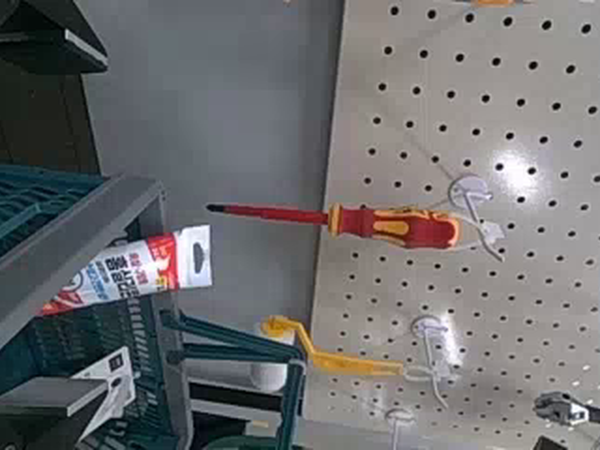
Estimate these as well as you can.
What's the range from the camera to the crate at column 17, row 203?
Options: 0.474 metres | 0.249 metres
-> 0.249 metres
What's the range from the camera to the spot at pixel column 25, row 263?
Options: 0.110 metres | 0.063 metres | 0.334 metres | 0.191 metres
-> 0.191 metres
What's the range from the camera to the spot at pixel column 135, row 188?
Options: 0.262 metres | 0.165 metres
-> 0.262 metres
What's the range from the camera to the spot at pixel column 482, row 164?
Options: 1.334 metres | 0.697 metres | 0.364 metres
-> 0.364 metres
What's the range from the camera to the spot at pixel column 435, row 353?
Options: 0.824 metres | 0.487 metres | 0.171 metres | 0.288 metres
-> 0.487 metres
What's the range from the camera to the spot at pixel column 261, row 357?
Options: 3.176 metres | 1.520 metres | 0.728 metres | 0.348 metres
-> 0.348 metres
